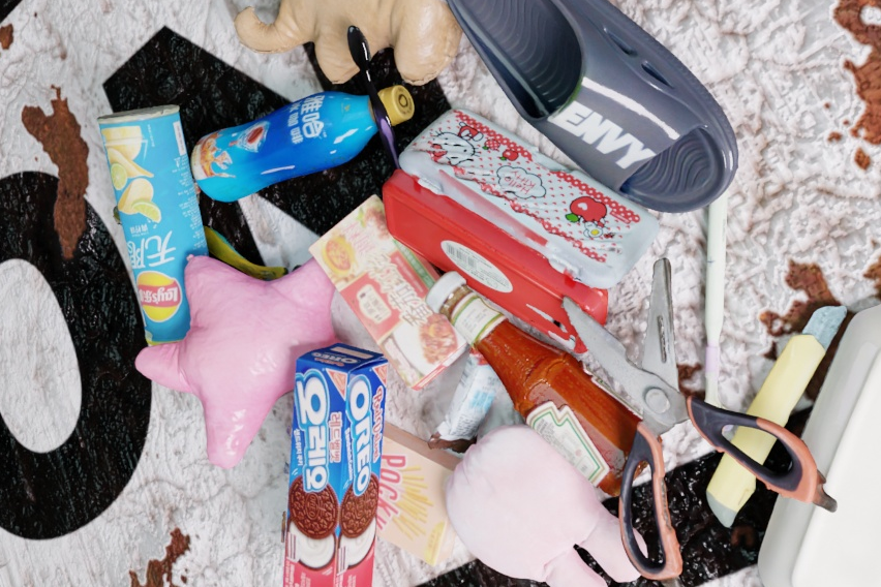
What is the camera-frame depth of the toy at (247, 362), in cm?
81.9
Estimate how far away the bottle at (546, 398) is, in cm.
70.5
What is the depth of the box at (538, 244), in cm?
73.4
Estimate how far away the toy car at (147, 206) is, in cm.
92.4
